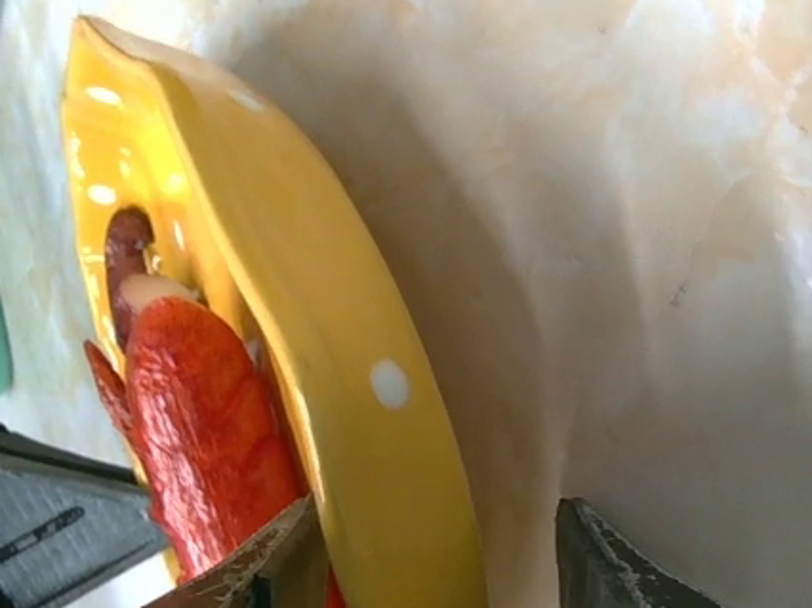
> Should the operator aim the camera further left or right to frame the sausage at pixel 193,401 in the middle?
Left.
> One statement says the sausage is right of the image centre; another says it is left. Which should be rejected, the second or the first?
The first.
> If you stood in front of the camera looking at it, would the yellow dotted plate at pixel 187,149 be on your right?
Yes.
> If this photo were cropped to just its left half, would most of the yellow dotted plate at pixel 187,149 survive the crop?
Yes.
